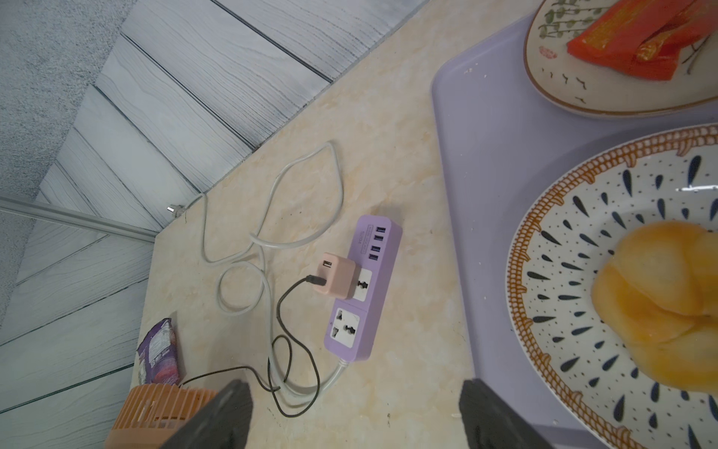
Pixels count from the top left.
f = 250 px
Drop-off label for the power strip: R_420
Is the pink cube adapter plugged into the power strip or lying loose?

plugged in

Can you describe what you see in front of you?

Two patterned dishes holding orange and yellow items sit on a tray at the right, beside a purple power strip with a pink adapter and loosely looped cables.

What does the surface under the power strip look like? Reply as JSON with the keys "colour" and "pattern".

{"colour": "beige", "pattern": "mottled"}

What's the distance from my viewpoint to the spot at pixel (578, 157)? (Unit: inches) Just the number.

9.0

What's the distance to the pink cube adapter seen at (335, 275) from the camera position? (Unit: inches) Just the number.

11.0

How far is the point seen at (156, 412) away from the pink cube adapter seen at (335, 275)? (Unit: inches) Just the number.

10.8

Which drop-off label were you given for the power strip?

The drop-off label for the power strip is R_420.

